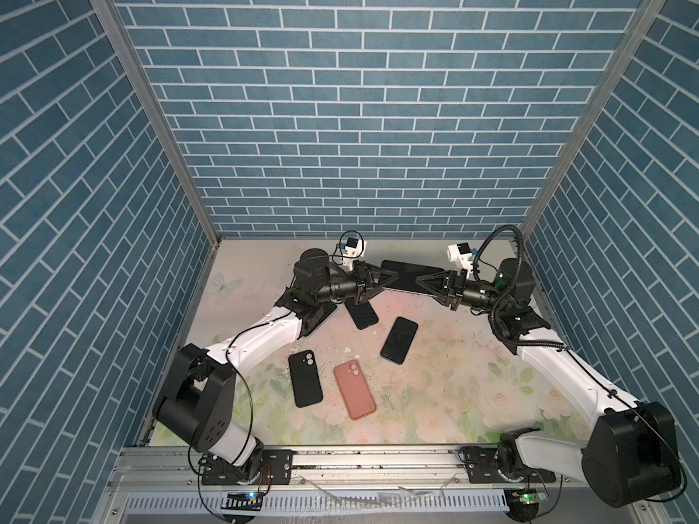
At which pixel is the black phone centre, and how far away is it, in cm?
(396, 348), 94.6 cm
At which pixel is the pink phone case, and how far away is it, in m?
(357, 394), 0.863 m
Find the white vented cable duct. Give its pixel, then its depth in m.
(472, 501), 0.714 m
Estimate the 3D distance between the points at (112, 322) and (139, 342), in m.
0.11
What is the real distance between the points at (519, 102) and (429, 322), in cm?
67.3
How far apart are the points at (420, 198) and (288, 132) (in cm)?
49.2
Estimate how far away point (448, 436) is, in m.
0.80
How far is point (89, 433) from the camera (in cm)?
68.2
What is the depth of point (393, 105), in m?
0.88
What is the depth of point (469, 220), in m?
1.21
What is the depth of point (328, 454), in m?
0.79
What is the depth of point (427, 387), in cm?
88.0
